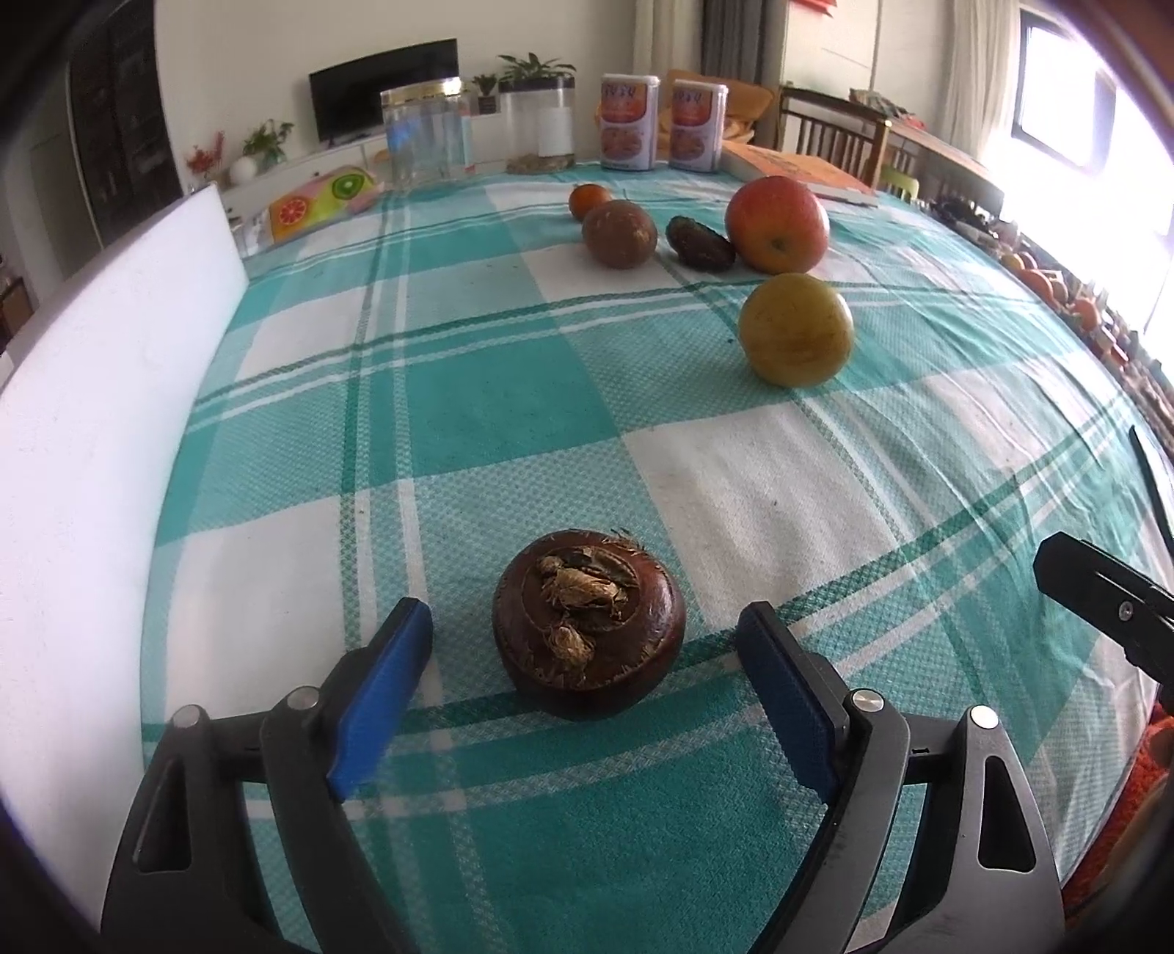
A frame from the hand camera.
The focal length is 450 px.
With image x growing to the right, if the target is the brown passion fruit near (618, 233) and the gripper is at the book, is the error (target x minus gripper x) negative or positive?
Negative.

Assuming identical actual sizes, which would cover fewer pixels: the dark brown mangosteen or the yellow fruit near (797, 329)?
The yellow fruit.

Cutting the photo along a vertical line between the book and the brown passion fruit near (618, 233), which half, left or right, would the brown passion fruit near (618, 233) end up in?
Left.

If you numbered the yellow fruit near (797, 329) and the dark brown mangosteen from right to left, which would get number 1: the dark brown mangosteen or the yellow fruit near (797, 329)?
The yellow fruit.

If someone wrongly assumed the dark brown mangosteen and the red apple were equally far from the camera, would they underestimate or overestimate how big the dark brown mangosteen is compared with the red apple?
Overestimate.

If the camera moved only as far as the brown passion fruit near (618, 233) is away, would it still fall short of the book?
Yes.

